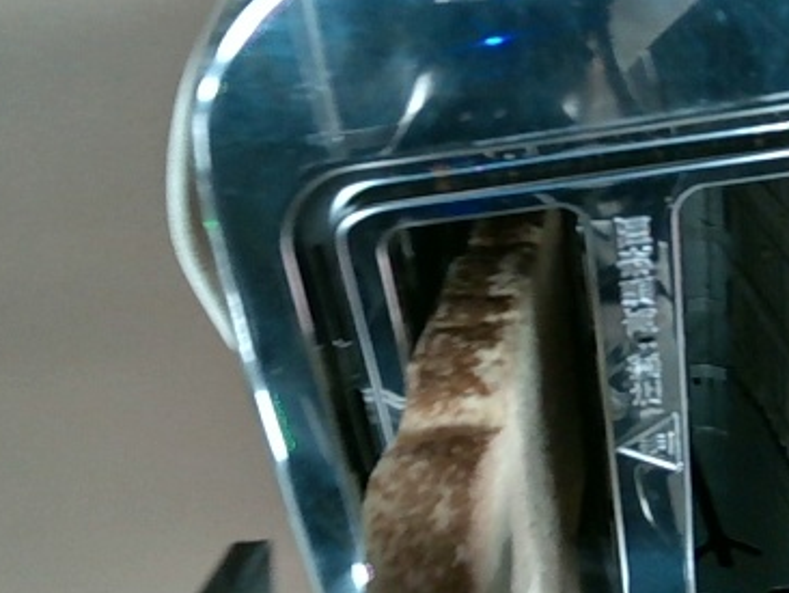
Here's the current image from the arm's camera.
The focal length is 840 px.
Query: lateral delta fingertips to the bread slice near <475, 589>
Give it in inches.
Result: 0.4 inches right
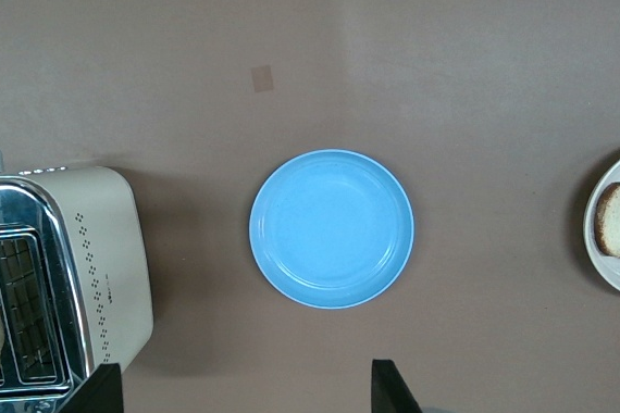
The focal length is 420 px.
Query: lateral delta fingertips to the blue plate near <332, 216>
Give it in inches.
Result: 3.1 inches right
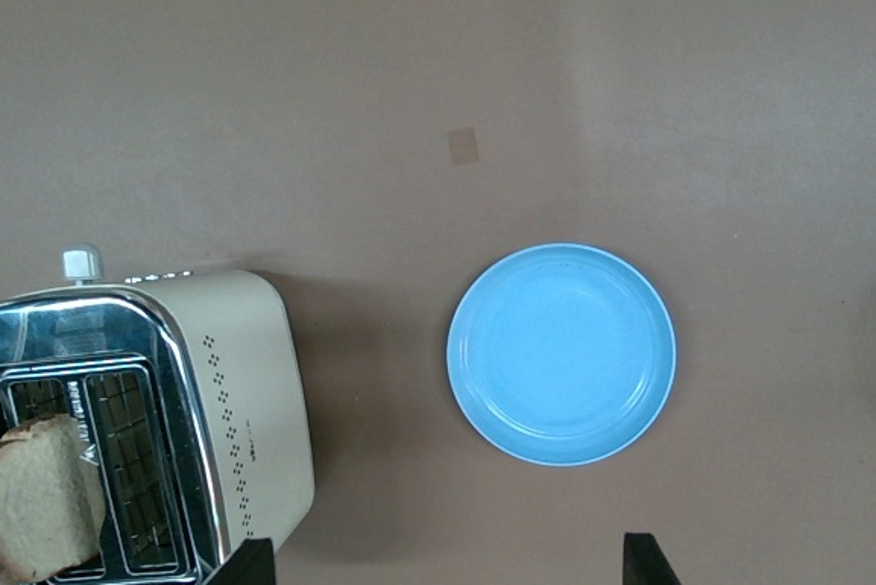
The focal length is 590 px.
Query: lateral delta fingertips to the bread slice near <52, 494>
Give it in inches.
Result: 10.9 inches left
